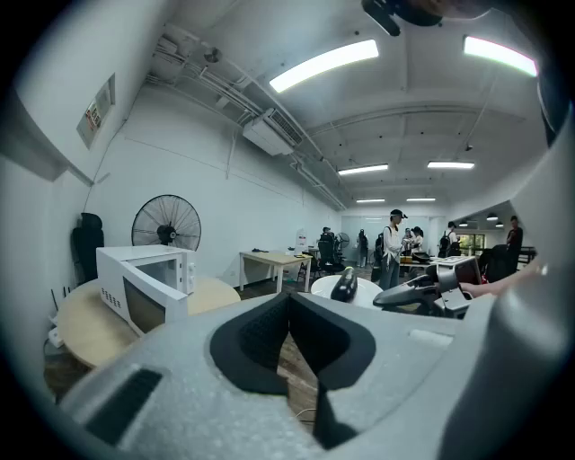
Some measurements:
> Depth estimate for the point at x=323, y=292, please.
29 cm
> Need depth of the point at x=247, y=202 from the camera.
258 cm
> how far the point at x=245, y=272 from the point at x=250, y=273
12 cm
